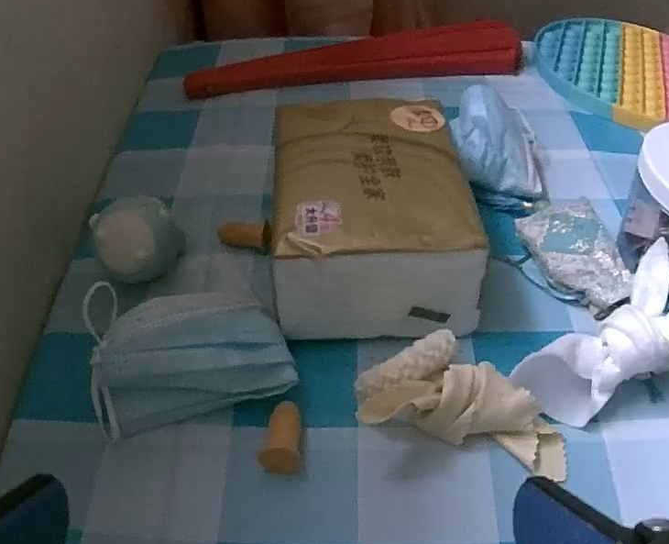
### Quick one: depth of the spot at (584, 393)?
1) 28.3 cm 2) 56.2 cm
1)

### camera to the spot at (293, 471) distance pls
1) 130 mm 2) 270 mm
2)

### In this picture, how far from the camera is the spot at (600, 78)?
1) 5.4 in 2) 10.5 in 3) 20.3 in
3)

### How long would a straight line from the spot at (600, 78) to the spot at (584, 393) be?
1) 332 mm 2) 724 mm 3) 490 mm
1)

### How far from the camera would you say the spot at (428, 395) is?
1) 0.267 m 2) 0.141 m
1)

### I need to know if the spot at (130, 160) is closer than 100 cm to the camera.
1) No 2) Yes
2)

